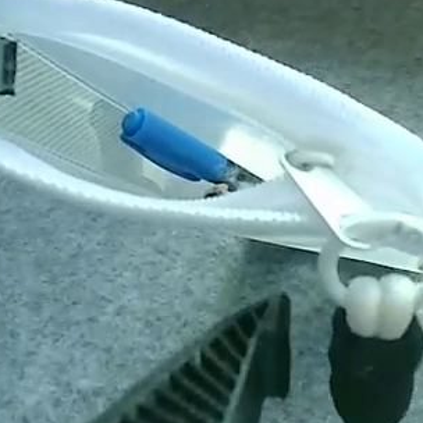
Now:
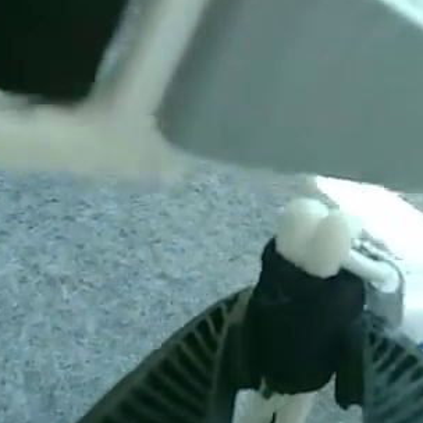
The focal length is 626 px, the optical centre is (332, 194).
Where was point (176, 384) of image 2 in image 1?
on the gripper
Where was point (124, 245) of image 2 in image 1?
[151, 337]
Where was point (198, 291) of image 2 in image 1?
hidden
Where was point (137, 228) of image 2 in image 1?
[161, 315]
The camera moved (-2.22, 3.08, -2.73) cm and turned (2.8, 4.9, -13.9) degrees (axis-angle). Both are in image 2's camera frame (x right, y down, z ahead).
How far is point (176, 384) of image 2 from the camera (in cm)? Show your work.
In image 1: it moves with the camera, so can't triangulate
Estimated depth: about 9.8 cm
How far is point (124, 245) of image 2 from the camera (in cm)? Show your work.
In image 1: (151, 337)
Lens distortion: small
With the camera's turn undone = (151, 337) rotated by (-2.8, -4.9, 13.9) degrees = (55, 318)
Parallax in y = 318 - 245 = 73 px
Pixels from centre = 318 - 194 = 124 px
Depth = (focal length * move down - pixels from centre * move ahead) / parallax = (626 * 3.08 - 124 * (-2.73)) / 73 = (1928.08 - (-338.52)) / 73 = 2266.6 / 73 = 31.0 cm
